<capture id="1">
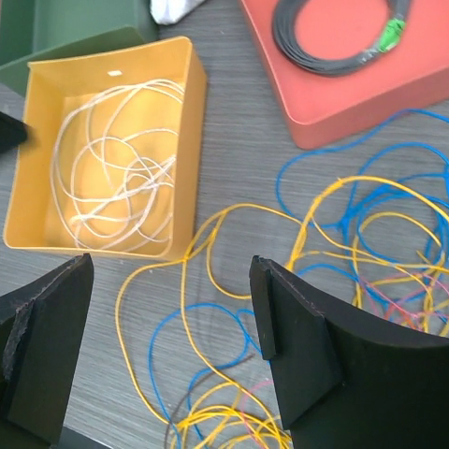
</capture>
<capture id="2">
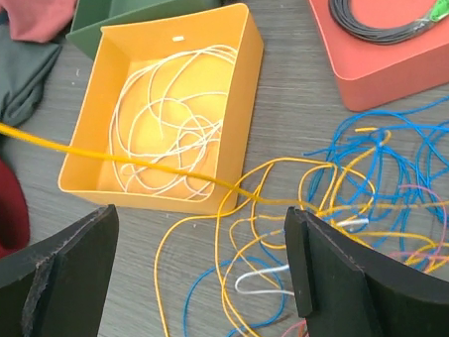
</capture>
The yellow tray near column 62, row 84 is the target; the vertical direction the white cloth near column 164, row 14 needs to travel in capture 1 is down.
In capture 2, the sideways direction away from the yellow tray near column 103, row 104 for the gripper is right.
